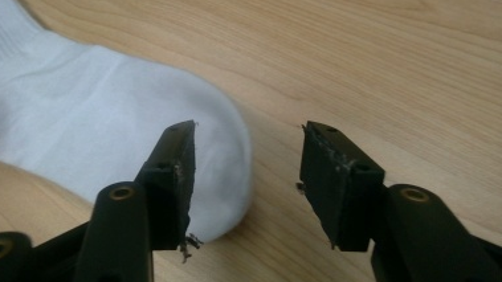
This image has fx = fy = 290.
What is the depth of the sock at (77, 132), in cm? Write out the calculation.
Actual span ≈ 8.5 cm
Edges: (57, 183), (110, 50)
Span in pixels = √((110 - 57)² + (183 - 50)²) = 143 px
Depth = focal length · actual span / span in pixels = 290 · 8.5 / 143 = 17.2 cm
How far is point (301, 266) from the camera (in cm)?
13.3
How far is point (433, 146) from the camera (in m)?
0.147
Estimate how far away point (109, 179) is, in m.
0.153
